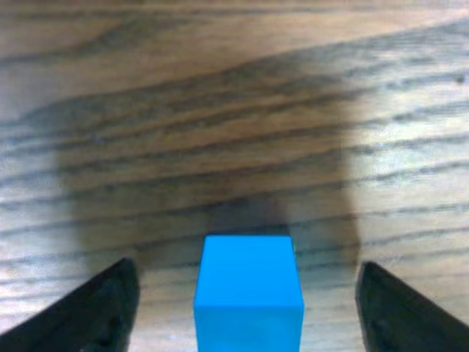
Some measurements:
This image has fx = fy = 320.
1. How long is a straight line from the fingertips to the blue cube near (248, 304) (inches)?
1 in.
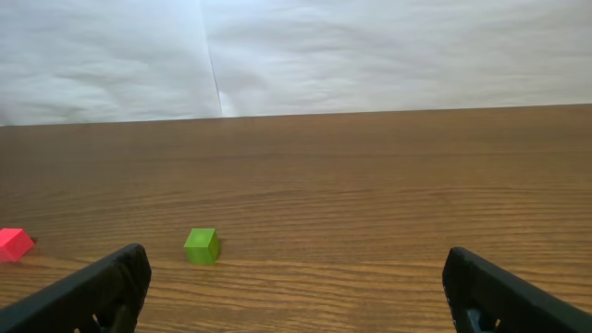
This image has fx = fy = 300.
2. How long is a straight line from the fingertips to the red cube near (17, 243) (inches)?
16 in.
